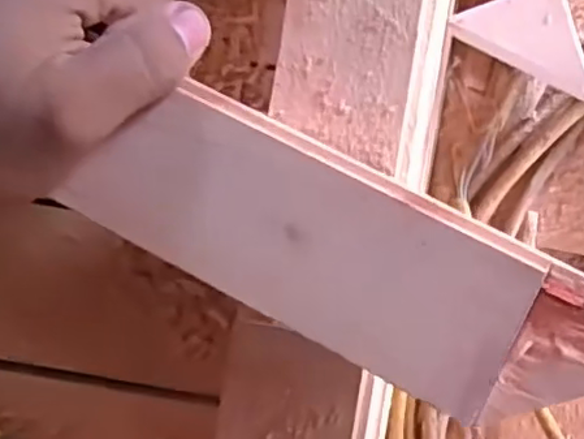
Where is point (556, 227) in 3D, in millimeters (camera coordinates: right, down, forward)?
(156, 4, 409)

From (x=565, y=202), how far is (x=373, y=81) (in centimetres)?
18.0

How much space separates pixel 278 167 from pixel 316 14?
0.082 metres

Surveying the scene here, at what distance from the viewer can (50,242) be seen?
368 millimetres

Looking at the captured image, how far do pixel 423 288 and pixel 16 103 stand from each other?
13.5cm

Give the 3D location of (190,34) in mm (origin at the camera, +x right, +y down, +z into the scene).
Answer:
(-33, -65, 266)

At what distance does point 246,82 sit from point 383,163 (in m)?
0.089

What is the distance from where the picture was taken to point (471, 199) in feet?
1.334

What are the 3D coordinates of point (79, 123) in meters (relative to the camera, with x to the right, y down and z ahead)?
(-0.063, -0.030, 0.243)

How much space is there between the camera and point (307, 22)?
0.968ft

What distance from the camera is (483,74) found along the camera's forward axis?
41.4 centimetres

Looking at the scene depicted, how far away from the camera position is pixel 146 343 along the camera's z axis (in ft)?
1.156

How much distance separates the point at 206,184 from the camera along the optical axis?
256 mm

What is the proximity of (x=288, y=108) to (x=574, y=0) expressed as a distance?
188mm

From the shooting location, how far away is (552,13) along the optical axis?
1.091 ft

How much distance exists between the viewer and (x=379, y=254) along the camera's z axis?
23.6 centimetres

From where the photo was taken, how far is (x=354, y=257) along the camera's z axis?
239 millimetres
